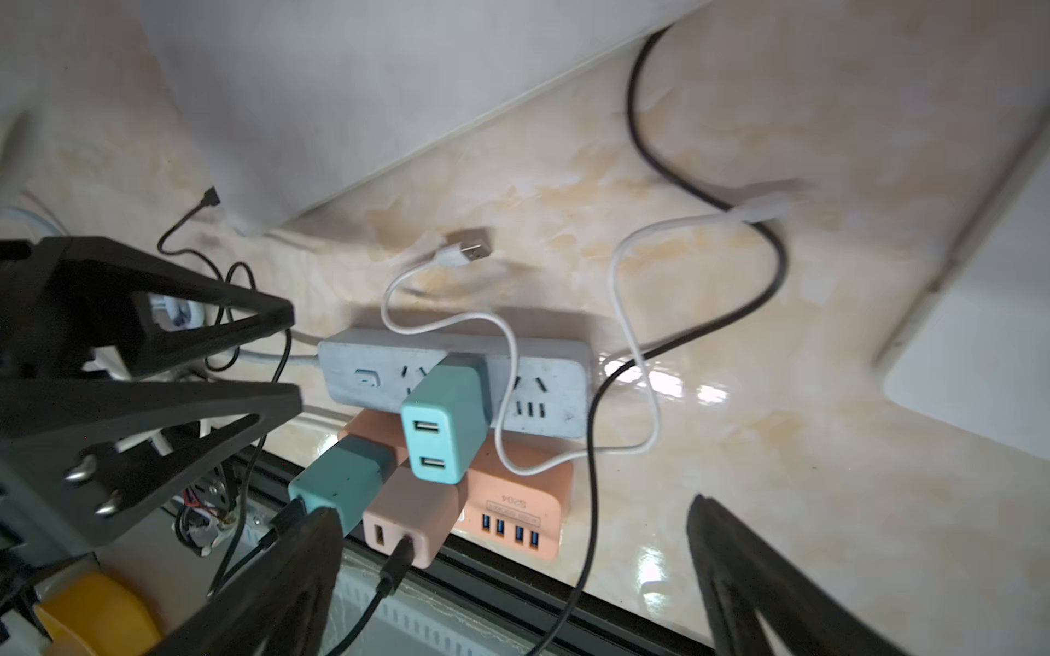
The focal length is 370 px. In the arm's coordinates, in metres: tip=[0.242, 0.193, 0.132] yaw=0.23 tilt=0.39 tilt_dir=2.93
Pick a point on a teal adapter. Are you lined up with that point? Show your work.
Teal adapter: at (446, 411)
Spot straight below the gripper: (586, 367)
Error right in the picture ≈ -0.052 m
Error up in the picture ≈ -0.008 m
Picture right, in the arm's axes = (cos(yaw), sin(yaw)) = (cos(0.23), sin(0.23)) = (0.974, 0.228)
Picture up, in the arm's axes = (-sin(yaw), cos(yaw)) = (-0.228, 0.974)
Move = error right × picture right + error up × picture up = -0.052 × (0.974, 0.228) + (-0.008) × (-0.228, 0.974) = (-0.049, -0.020) m
New position = tip + move = (0.242, 0.193) + (-0.049, -0.020) = (0.193, 0.173) m
Length of the move = √((-0.049)² + (-0.020)²) = 0.053 m
Lined up (within 0.02 m)? 0.053 ≥ 0.02, so no
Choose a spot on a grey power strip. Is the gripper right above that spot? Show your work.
Grey power strip: at (373, 363)
Spot straight below the gripper: (586, 367)
Error right in the picture ≈ -0.128 m
Error up in the picture ≈ -0.015 m
Picture right, in the arm's axes = (cos(yaw), sin(yaw)) = (cos(0.23), sin(0.23)) = (0.974, 0.228)
Picture up, in the arm's axes = (-sin(yaw), cos(yaw)) = (-0.228, 0.974)
Move = error right × picture right + error up × picture up = -0.128 × (0.974, 0.228) + (-0.015) × (-0.228, 0.974) = (-0.121, -0.044) m
New position = tip + move = (0.242, 0.193) + (-0.121, -0.044) = (0.121, 0.149) m
Length of the move = √((-0.121)² + (-0.044)²) = 0.129 m
Lined up (within 0.02 m)? 0.129 ≥ 0.02, so no
